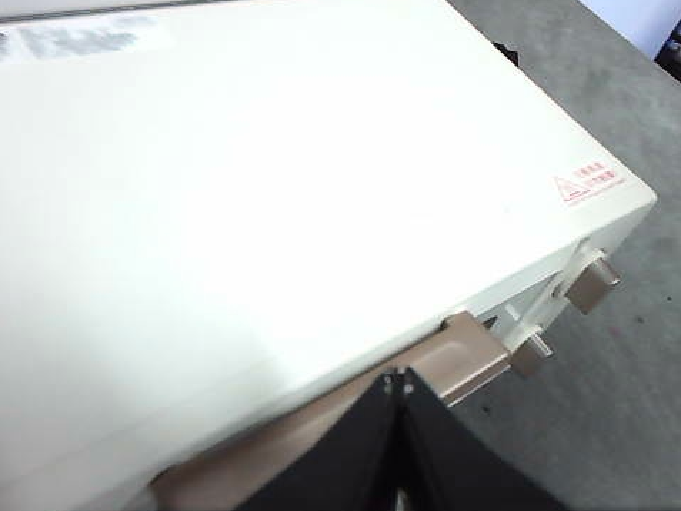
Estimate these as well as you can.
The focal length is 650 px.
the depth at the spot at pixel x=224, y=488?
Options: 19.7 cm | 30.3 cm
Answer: 19.7 cm
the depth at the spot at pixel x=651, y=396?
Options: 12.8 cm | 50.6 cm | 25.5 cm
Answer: 50.6 cm
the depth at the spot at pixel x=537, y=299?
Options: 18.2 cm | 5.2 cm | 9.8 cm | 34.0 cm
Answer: 34.0 cm
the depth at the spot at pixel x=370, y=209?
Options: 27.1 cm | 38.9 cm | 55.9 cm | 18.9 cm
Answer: 27.1 cm
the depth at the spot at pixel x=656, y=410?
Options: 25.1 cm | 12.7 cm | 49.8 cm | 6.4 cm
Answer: 49.8 cm
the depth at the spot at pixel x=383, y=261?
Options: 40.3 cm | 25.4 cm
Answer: 25.4 cm
